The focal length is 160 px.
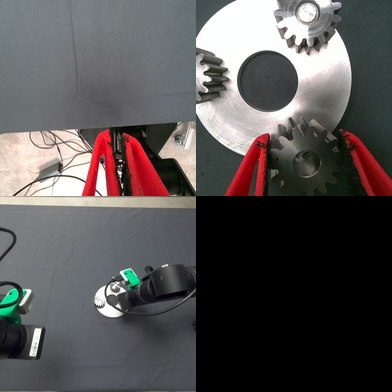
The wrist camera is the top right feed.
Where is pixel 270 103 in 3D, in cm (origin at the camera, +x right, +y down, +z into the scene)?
(-2.1, 0.4, 13.6)

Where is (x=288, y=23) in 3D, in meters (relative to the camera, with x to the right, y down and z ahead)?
(-0.003, -0.047, 0.098)

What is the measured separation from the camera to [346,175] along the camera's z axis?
81 millimetres

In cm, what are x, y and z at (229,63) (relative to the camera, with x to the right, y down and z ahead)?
(-5.3, -2.9, 12.7)

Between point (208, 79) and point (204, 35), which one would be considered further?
point (204, 35)

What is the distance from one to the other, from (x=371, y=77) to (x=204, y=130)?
0.508 ft

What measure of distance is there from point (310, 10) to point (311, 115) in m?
0.078

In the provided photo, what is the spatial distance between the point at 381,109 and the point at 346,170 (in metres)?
0.080

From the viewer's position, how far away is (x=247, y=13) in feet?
0.400

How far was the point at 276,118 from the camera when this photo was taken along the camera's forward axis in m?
0.132

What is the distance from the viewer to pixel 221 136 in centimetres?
13.3

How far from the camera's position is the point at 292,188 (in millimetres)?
84

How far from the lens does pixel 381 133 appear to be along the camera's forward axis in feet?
0.458

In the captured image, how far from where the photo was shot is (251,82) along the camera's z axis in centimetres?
13.4

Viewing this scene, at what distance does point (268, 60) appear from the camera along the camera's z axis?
0.434 ft

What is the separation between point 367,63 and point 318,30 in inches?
2.38

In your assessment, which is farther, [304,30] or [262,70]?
[262,70]

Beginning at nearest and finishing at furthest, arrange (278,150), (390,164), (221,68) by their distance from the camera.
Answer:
1. (278,150)
2. (221,68)
3. (390,164)

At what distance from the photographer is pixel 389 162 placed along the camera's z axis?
0.142 m

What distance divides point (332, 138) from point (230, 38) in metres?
0.108

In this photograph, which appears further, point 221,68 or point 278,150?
point 221,68

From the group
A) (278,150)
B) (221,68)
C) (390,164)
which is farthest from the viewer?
(390,164)

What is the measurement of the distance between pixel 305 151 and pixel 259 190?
0.034m
